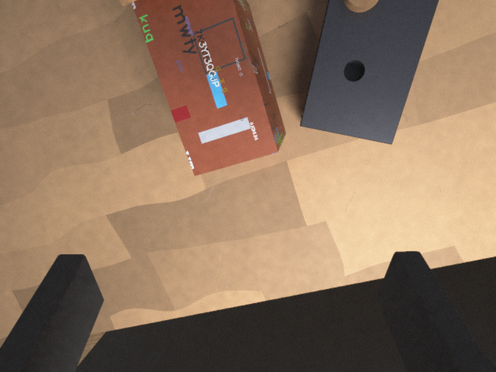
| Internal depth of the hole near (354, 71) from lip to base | 0.020 meters |
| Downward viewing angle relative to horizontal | 71° |
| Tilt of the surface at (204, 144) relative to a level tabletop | 0° |
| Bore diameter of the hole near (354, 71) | 0.013 meters |
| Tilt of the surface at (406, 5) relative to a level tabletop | 0° |
